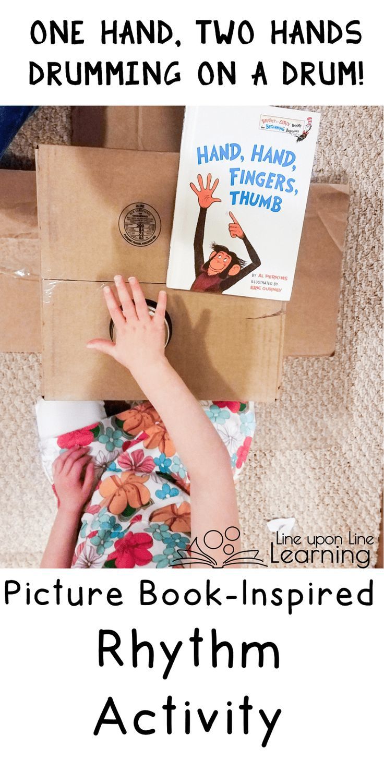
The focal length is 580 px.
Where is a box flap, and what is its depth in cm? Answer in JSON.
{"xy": [193, 347], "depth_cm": 75.1}
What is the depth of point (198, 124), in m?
0.69
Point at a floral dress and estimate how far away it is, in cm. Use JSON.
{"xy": [144, 485], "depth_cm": 84.2}
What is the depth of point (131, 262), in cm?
71.2
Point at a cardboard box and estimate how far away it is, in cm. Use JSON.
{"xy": [104, 252], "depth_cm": 70.5}
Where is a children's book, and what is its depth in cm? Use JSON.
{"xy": [241, 200], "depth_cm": 71.0}
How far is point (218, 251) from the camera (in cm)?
71.5
